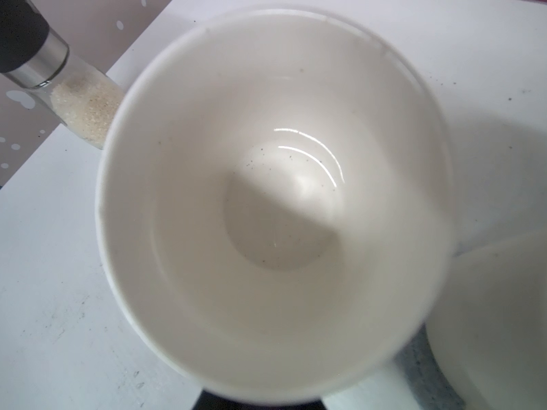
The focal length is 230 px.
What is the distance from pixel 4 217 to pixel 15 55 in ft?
0.600

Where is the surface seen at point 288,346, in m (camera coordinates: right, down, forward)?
(0.004, 0.040, 0.071)

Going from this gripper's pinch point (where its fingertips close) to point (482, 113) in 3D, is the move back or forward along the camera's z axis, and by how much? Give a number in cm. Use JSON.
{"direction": "forward", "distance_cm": 8.4}

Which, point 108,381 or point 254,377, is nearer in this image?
point 254,377

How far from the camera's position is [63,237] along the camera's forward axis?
210 millimetres

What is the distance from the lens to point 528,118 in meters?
0.173

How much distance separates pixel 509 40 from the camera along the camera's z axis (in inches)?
7.71

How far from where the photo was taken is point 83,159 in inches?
9.39

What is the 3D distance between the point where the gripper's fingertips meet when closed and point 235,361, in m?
0.034

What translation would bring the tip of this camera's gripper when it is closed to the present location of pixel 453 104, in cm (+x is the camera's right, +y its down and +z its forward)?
(14.4, -12.2, 9.1)

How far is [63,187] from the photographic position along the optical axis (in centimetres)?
23.1

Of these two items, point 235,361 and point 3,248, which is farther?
point 3,248

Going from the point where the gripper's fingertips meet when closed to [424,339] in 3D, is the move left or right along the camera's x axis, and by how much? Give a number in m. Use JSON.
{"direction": "right", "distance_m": 0.092}

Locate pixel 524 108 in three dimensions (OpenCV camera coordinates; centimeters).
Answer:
(17.8, -6.4, 17.6)

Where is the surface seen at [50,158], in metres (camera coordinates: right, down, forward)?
(-0.259, -0.051, 0.248)

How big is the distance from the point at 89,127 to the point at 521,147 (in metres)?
0.346

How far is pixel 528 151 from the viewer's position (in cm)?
16.6

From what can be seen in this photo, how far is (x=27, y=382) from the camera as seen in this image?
0.563 ft

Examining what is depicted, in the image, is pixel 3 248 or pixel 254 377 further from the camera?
pixel 3 248

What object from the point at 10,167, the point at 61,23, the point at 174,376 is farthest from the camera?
the point at 10,167

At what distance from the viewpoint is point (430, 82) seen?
0.196 m

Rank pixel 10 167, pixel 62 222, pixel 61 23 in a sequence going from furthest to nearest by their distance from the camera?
pixel 10 167
pixel 61 23
pixel 62 222

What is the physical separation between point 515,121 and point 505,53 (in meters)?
0.060

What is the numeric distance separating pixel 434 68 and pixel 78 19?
1.370 feet

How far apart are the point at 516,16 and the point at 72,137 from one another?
1.455ft

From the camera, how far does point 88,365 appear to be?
0.168 m

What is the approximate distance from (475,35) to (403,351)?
239 mm
